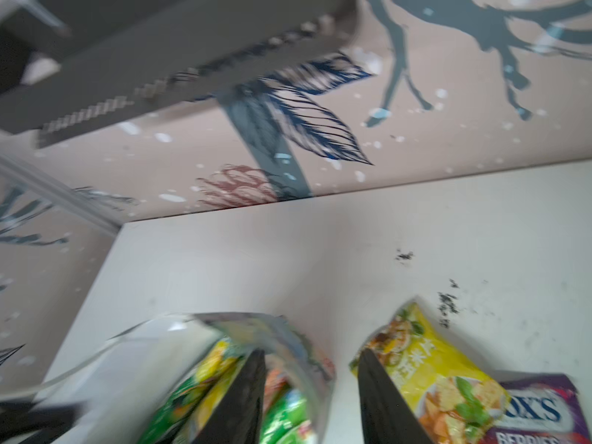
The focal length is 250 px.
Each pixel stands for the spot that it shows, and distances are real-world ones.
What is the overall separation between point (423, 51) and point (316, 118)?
173mm

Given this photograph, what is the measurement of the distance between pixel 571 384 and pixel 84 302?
0.94 meters

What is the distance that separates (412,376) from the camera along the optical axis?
29.8 centimetres

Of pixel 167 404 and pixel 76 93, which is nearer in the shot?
pixel 76 93

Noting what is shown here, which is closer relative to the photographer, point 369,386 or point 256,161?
point 369,386

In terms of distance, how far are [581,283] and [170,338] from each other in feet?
1.60

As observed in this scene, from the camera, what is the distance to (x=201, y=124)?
0.46 meters

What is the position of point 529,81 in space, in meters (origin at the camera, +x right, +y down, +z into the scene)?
(0.310, -0.175, 0.308)

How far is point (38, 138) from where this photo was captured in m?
0.31

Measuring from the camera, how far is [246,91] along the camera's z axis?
397mm

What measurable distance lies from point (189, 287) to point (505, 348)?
22.04 inches

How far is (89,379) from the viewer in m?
0.19

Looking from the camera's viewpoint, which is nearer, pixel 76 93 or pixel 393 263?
pixel 76 93

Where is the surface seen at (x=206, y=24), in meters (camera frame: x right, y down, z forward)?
(-0.058, -0.122, 0.166)

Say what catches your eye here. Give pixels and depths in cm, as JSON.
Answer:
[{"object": "yellow packet", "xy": [438, 369], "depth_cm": 28.6}]

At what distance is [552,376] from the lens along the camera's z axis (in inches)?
10.77

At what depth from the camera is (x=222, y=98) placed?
1.355 ft

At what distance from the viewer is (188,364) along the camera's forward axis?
0.872 ft
